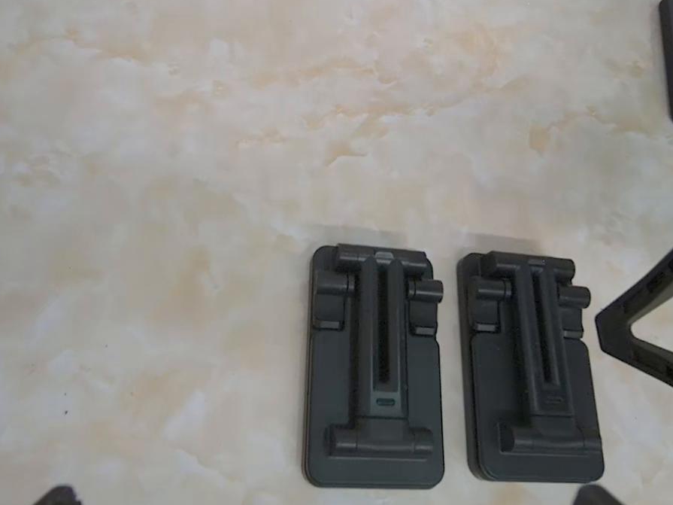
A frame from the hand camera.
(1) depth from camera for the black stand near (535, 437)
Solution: Roughly 9.9 inches from the viewpoint.
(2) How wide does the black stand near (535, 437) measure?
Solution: Something like 2.8 inches.
